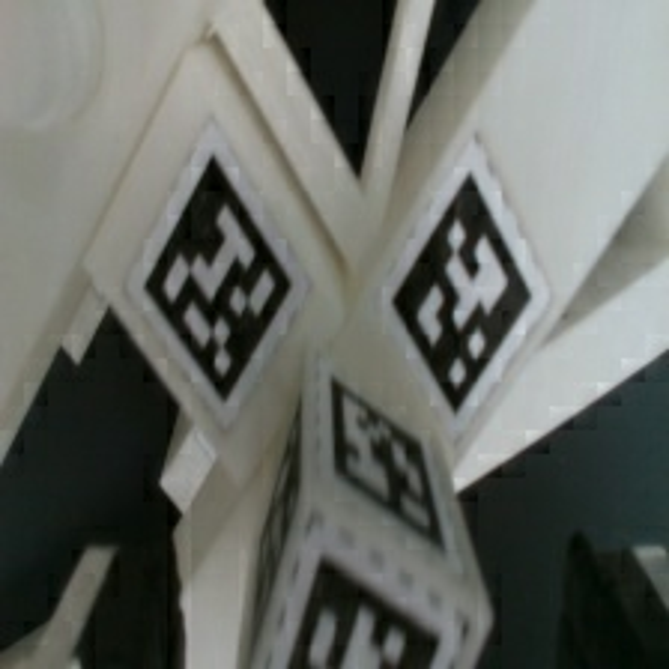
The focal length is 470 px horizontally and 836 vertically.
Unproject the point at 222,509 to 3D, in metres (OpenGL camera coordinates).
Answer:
(-0.027, -0.023, -0.108)

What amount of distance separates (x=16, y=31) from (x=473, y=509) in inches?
7.71

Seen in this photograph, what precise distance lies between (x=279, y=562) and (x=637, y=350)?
14.2 cm

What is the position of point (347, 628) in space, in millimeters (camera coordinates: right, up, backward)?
(1, -26, -72)

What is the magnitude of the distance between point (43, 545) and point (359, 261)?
18.8cm

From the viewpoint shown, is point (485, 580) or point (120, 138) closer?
point (120, 138)

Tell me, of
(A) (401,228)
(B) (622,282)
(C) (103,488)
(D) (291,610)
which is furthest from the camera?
(C) (103,488)

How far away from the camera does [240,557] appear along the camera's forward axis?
0.343ft

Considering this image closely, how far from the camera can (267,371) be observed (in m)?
0.096

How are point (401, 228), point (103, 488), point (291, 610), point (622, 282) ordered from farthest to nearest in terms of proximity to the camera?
point (103, 488), point (622, 282), point (401, 228), point (291, 610)

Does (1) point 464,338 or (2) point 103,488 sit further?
(2) point 103,488

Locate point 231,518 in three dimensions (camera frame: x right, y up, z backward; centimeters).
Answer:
(-2.3, -2.3, -10.3)

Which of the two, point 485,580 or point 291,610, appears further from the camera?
point 485,580

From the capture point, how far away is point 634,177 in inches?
3.60

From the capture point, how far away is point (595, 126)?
8.9 cm

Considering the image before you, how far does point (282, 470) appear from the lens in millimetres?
87

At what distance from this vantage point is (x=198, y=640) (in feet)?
0.360

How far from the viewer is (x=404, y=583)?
0.234ft

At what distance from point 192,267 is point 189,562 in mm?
45

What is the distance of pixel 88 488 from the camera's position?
0.681 ft

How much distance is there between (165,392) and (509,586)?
0.543ft

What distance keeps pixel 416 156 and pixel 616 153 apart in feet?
0.125

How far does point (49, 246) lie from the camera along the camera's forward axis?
87 mm
